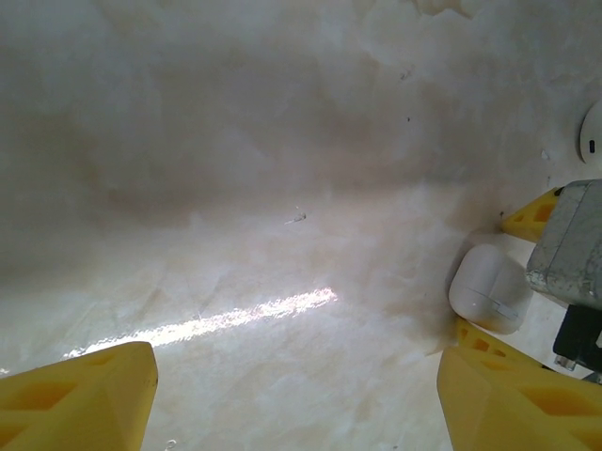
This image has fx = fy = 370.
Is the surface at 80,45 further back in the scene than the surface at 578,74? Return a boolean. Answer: false
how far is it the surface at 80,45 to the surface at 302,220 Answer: about 9.8 centimeters
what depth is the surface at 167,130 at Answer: about 12.7 centimeters
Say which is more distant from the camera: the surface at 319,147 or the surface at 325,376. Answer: the surface at 325,376
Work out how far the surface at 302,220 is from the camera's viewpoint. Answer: about 15.9 centimeters
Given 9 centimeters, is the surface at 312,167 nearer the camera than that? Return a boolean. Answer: false
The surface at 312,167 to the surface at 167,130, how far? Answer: about 6.0 centimeters
